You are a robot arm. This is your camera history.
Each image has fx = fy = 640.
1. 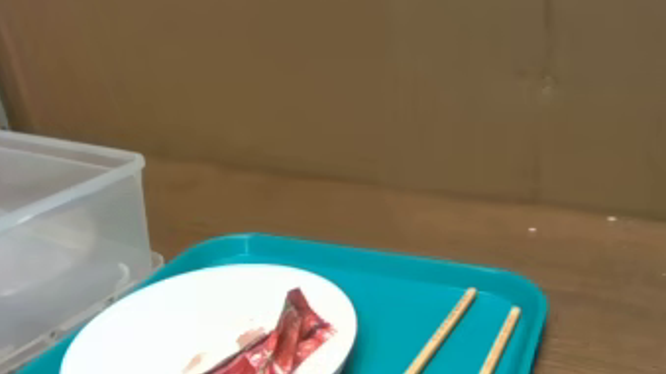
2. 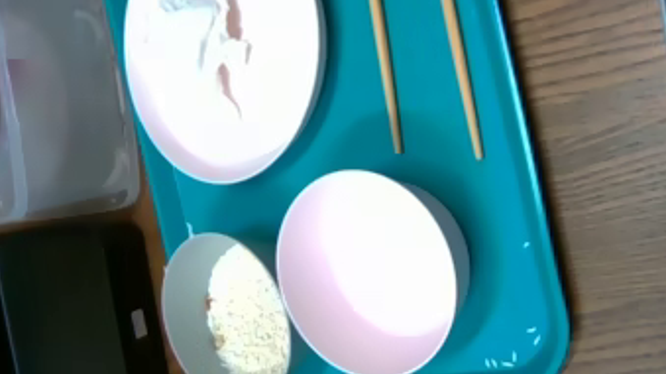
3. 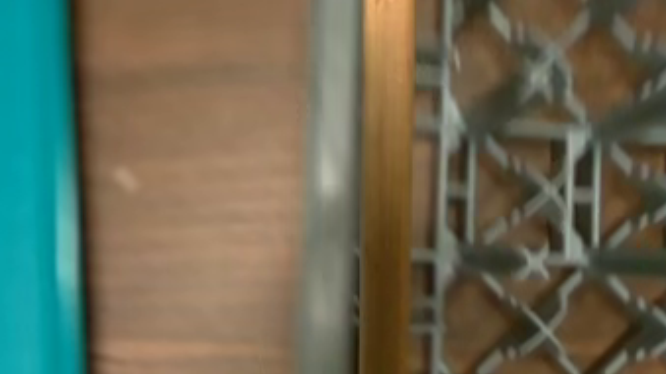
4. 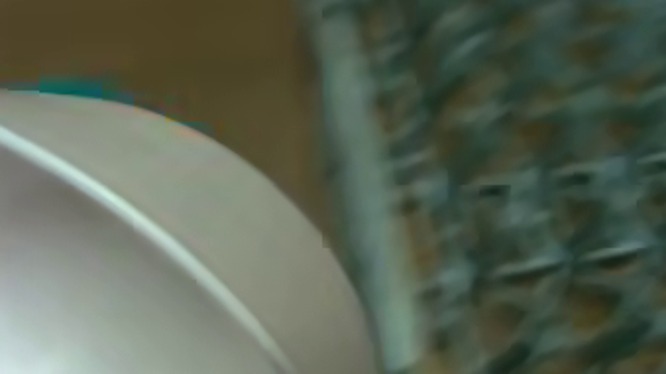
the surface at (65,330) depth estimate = 12.5 centimeters
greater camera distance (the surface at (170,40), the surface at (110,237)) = the surface at (170,40)
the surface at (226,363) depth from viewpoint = 12.0 centimeters
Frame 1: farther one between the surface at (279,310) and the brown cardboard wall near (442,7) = the brown cardboard wall near (442,7)
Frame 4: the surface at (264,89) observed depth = 39.7 centimeters
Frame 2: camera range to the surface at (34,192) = 46.0 centimeters
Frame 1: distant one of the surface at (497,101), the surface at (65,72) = the surface at (65,72)
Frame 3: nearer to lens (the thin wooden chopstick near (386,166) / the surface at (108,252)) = the thin wooden chopstick near (386,166)
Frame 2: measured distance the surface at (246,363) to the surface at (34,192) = 19.1 centimeters
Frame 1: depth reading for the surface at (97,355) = 43.1 centimeters
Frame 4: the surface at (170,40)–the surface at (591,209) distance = 27.6 centimeters
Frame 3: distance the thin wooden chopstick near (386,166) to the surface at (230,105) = 19.2 centimeters
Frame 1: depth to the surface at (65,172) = 57.4 centimeters
